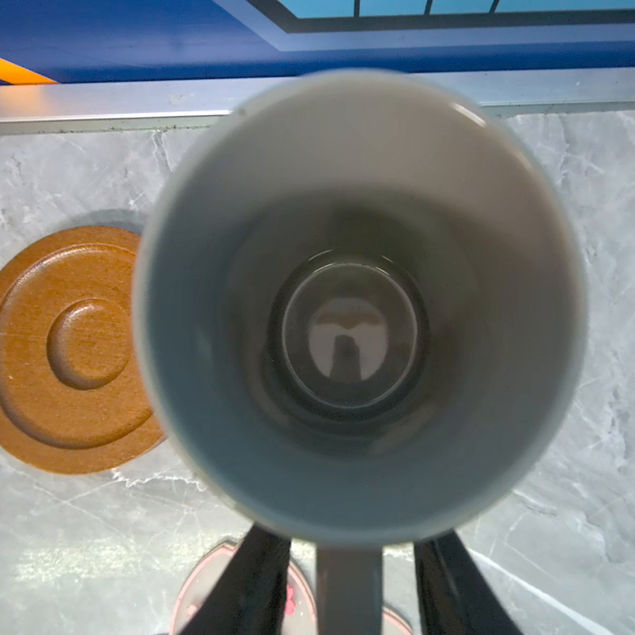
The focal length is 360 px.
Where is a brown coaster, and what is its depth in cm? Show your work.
Location: (51, 364)
Edge pixels: (44, 238), (72, 473)
Size in pixels = sqrt((72 - 44)^2 + (473 - 238)^2) = 237 px
True size ≈ 10.4 cm
Distance = focal length * true size / size in pixels = 360 * 10.4 / 237 = 15.8 cm
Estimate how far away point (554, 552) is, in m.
0.172
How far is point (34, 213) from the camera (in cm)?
18.6
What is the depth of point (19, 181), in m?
0.187
